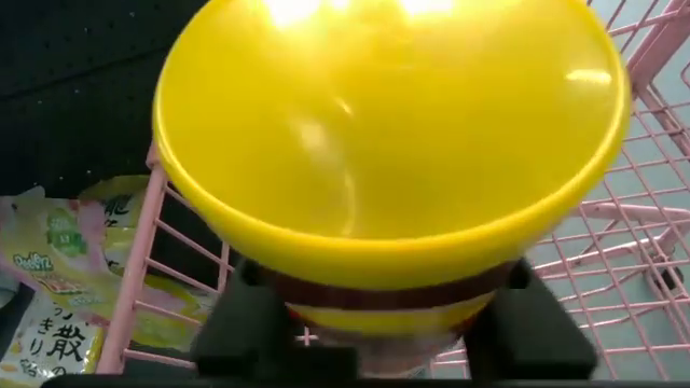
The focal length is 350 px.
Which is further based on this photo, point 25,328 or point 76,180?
point 76,180

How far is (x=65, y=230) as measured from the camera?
0.754 ft

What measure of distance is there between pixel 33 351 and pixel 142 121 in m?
0.28

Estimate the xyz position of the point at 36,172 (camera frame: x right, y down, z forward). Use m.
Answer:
(-0.429, -0.033, 0.499)

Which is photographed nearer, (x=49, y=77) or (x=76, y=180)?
(x=49, y=77)

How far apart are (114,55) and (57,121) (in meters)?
0.14

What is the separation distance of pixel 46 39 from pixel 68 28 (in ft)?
0.10

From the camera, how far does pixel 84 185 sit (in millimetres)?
522

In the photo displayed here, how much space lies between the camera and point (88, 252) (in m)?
0.22

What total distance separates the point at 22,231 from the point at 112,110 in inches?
7.51

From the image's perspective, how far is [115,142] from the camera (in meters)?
0.44

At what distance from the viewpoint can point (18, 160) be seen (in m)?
0.47

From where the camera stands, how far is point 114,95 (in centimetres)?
38.0

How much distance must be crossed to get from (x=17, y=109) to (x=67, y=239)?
0.920 ft

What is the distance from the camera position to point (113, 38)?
0.32m

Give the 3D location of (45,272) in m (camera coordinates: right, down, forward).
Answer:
(-0.223, 0.057, 0.268)

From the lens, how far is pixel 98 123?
0.41 metres

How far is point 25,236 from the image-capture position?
25.6 cm

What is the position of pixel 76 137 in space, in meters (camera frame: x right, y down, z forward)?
(-0.327, -0.073, 0.436)

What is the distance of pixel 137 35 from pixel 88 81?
9.2cm
